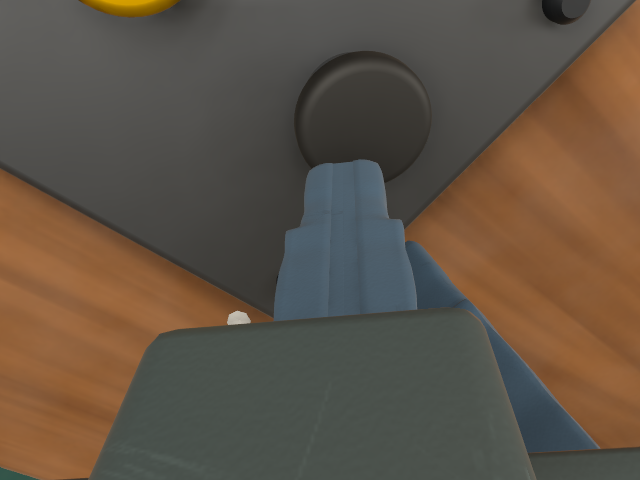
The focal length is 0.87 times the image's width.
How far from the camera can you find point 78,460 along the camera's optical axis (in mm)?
310

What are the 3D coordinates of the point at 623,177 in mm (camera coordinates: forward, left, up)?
(261, -142, 29)

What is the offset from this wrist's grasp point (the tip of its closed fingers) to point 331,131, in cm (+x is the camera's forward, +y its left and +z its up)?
(1.4, 0.4, 1.9)

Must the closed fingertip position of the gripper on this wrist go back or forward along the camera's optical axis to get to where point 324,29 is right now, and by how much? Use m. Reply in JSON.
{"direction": "forward", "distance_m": 0.024}

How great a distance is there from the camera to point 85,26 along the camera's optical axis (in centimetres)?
18.0

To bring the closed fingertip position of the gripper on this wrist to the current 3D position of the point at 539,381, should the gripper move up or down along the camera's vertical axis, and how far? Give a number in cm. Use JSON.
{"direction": "down", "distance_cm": 4.7}

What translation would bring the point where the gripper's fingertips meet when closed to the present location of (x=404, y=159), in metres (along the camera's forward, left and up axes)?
(0.023, -0.021, 0.012)

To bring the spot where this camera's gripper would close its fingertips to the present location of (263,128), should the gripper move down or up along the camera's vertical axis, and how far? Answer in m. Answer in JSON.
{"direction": "up", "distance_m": 0.026}

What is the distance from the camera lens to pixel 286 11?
7.34 inches

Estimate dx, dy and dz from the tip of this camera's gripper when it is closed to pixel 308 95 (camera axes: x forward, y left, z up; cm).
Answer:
(0.8, 1.1, 3.0)

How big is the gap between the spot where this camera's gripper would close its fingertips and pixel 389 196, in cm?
6.6

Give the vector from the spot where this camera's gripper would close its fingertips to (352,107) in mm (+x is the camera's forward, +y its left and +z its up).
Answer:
(11, -3, 26)

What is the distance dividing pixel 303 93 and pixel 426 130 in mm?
43

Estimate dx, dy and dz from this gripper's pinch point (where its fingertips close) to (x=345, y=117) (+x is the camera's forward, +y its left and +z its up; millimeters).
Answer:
(12, 0, 24)

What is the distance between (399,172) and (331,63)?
1.72 inches

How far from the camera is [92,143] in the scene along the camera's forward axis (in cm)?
20.1

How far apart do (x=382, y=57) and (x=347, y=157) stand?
3.4 cm

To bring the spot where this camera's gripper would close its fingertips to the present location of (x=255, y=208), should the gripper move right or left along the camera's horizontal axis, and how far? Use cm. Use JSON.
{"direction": "left", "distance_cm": 3.4}

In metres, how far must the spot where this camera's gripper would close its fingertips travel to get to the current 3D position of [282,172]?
0.056

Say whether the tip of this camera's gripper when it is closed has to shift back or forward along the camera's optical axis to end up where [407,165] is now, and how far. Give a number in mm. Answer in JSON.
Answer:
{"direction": "forward", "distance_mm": 25}
